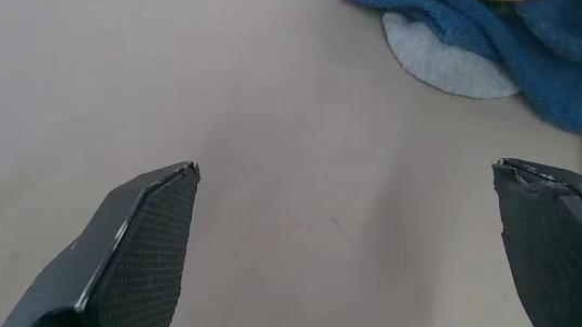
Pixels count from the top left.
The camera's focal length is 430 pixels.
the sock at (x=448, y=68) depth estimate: 21.2cm
